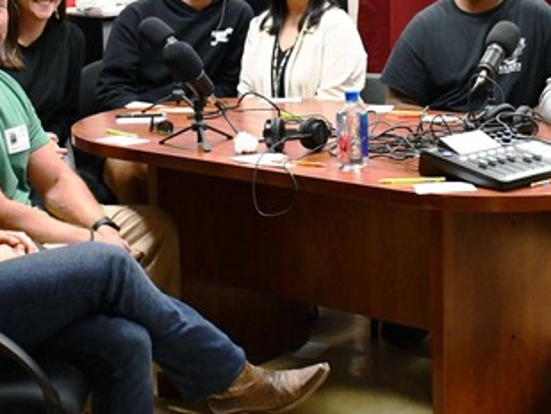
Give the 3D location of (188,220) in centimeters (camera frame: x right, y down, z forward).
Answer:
(-23, 3, 355)

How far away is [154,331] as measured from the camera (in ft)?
8.29

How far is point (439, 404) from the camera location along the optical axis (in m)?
2.86

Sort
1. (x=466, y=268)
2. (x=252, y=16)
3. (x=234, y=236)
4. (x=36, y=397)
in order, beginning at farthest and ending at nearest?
1. (x=252, y=16)
2. (x=234, y=236)
3. (x=466, y=268)
4. (x=36, y=397)

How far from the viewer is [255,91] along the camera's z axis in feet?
13.0

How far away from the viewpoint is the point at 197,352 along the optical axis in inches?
102

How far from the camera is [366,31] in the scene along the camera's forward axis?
5.60 metres

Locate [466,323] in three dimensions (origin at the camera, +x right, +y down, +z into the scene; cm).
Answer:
(41, 25, 287)

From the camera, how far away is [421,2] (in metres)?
5.34

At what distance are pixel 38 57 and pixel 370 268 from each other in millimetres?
1203

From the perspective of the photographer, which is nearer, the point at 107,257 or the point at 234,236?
the point at 107,257

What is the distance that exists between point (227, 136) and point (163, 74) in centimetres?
84

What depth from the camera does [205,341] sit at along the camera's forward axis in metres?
2.59

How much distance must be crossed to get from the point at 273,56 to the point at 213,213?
0.67m

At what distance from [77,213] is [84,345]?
0.66 metres

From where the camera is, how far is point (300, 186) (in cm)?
281

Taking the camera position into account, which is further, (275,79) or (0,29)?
(275,79)

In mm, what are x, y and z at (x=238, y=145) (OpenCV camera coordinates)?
(-86, -143, 3088)

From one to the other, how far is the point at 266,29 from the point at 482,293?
1.45 meters

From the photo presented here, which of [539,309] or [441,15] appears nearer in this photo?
[539,309]

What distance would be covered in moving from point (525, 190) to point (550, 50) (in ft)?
4.14

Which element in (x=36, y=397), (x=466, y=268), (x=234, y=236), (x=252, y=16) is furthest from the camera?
(x=252, y=16)

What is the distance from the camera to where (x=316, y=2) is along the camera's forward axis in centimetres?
400
